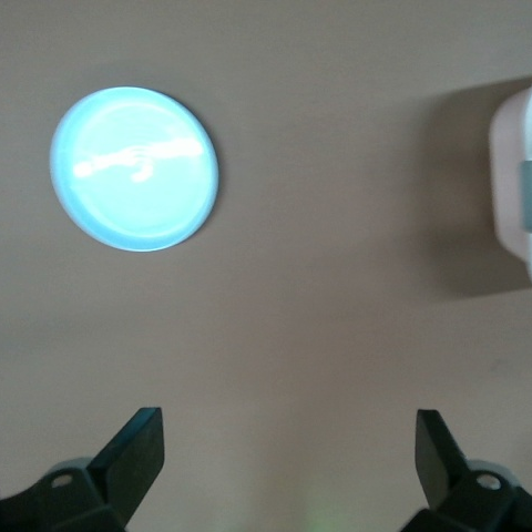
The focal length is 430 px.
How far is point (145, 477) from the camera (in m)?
0.136
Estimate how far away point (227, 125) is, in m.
0.498
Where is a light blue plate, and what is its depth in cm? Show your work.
Location: (133, 160)
Edges: (51, 169), (217, 169)
Apparent size = 217 − 51 = 166 px
Physical size ≈ 18.9 cm
Depth = focal length × physical size ÷ apparent size = 430 × 18.9 ÷ 166 = 49.0 cm
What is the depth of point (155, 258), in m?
0.538
